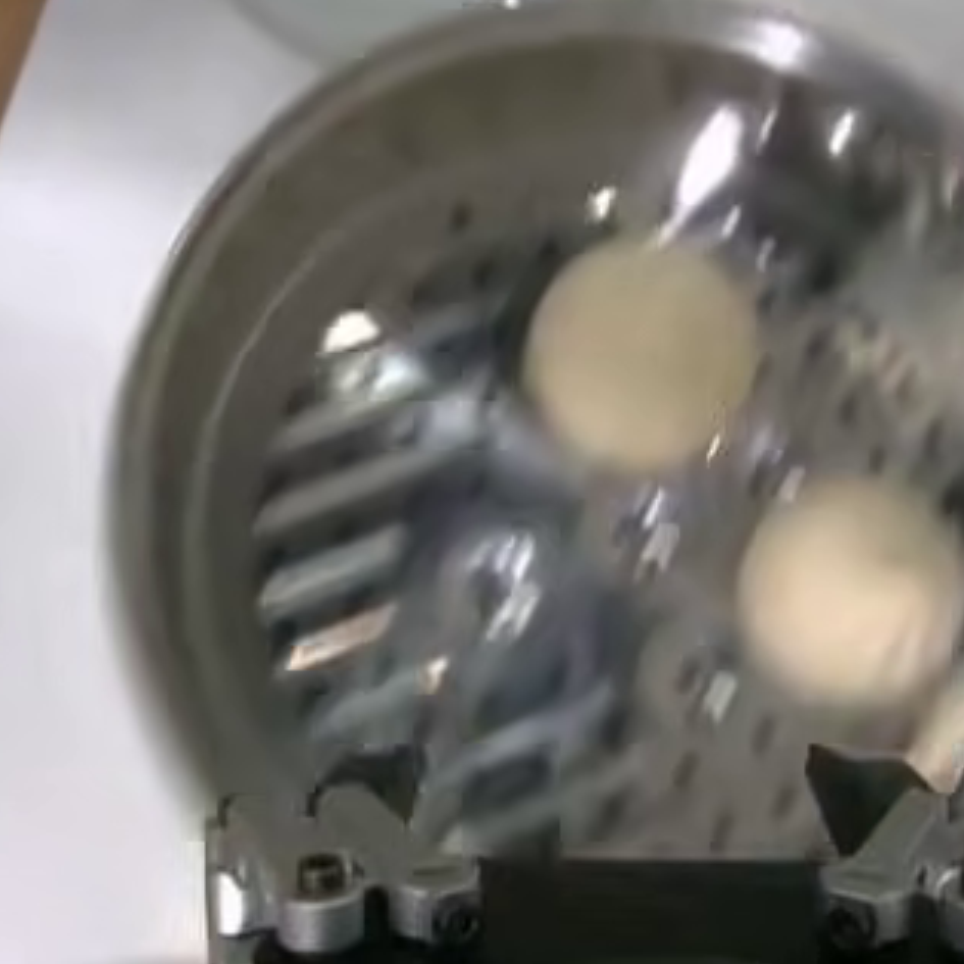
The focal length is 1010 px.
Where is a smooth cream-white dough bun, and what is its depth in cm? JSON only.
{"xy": [644, 316], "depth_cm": 31.1}
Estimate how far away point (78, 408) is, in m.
0.468
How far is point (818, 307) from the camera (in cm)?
36.3
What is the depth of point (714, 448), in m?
0.349
